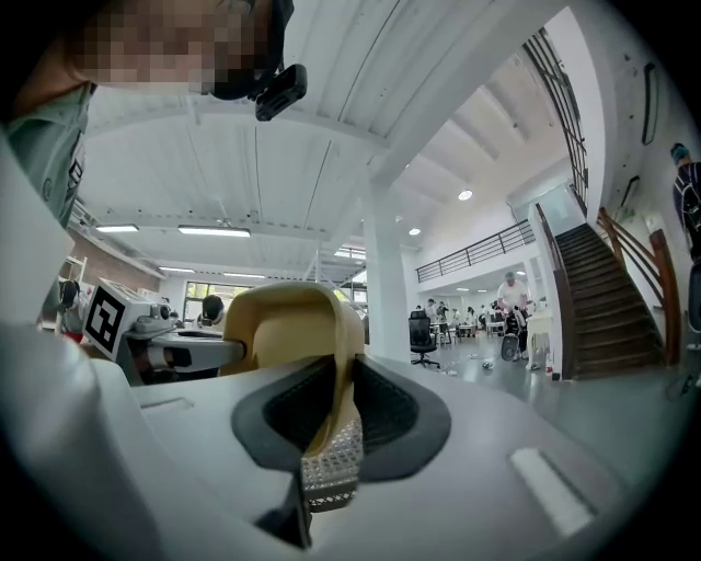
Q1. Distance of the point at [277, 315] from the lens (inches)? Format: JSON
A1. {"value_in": 6.7}

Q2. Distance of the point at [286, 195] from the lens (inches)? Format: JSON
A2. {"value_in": 81.3}

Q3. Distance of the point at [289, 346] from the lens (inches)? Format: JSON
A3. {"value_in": 6.2}

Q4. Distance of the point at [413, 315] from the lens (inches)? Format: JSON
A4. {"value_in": 129.8}

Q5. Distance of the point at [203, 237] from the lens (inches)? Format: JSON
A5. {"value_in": 114.9}

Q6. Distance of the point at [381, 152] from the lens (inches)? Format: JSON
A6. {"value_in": 51.6}

